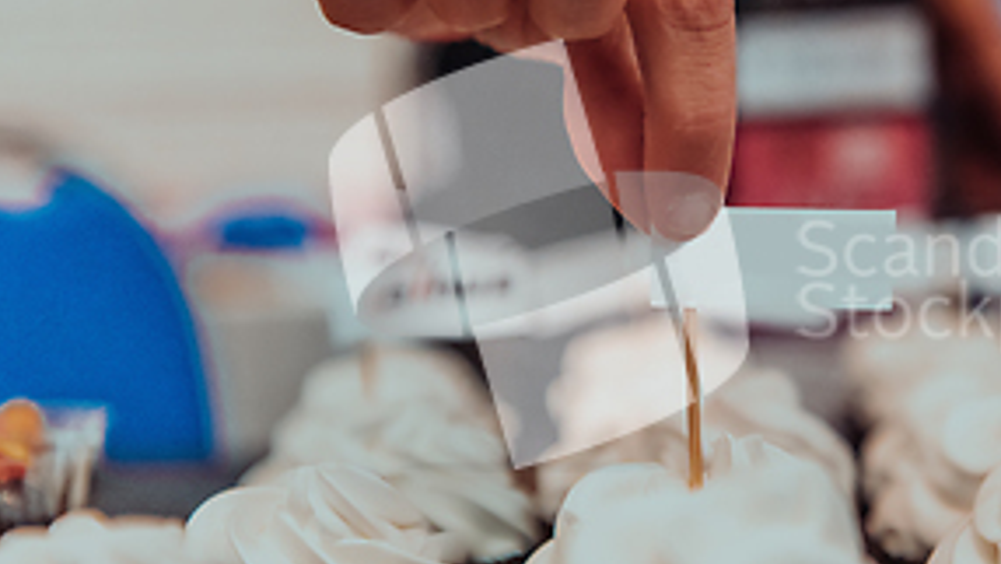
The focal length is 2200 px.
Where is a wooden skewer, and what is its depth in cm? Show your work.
Position in the image: (694, 404)
Opposite edges: (691, 310), (698, 488)
Span in the image = sqrt((698 - 691)^2 + (488 - 310)^2) = 178 px
True span: about 3.3 cm
Distance from the camera = focal length * true span / span in the image = 2200 * 3.3 / 178 = 40.8 cm
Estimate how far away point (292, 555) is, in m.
0.409
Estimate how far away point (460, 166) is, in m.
0.462
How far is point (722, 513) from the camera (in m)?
0.363
